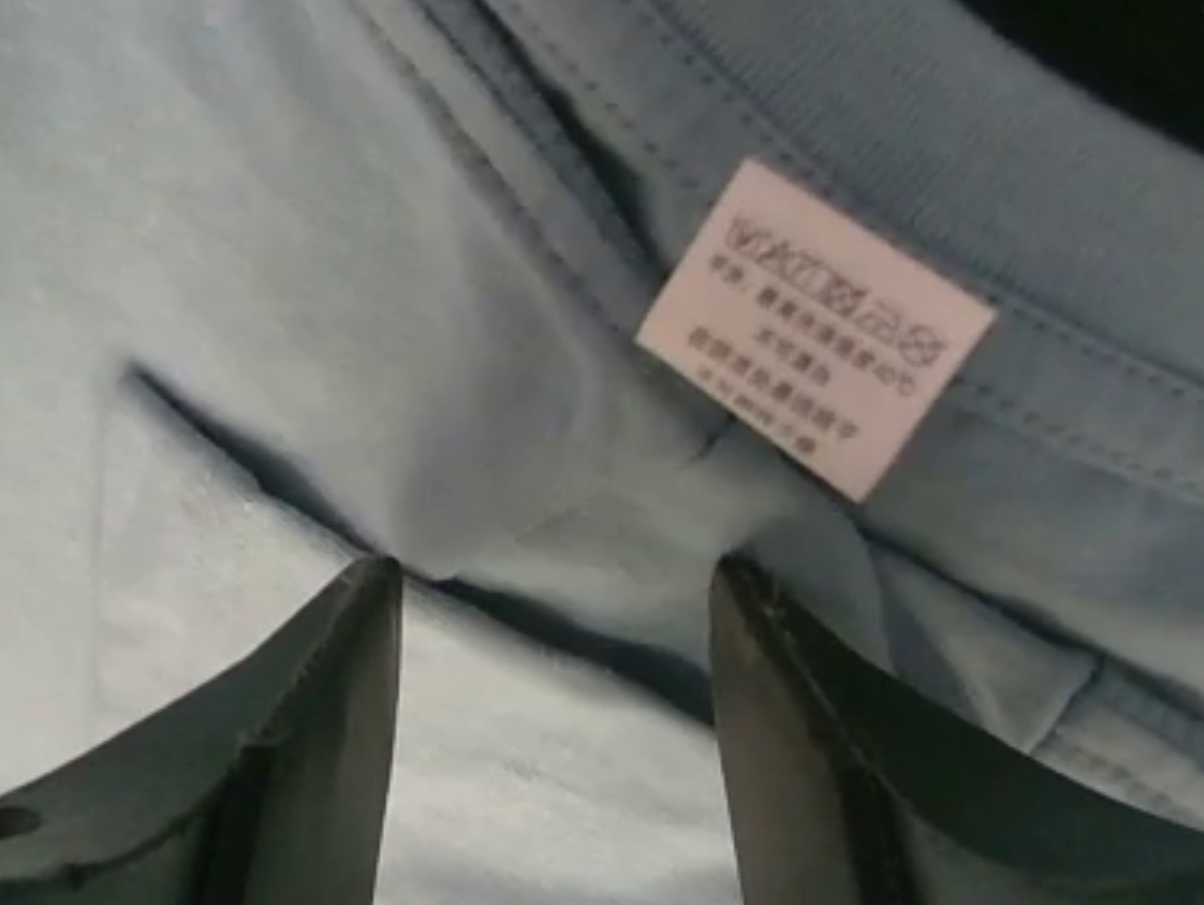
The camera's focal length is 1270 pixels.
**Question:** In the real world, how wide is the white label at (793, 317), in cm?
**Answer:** 2.7 cm

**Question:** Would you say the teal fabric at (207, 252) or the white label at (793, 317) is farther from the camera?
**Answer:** The teal fabric

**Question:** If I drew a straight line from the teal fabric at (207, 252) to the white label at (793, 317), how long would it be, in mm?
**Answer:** 71 mm

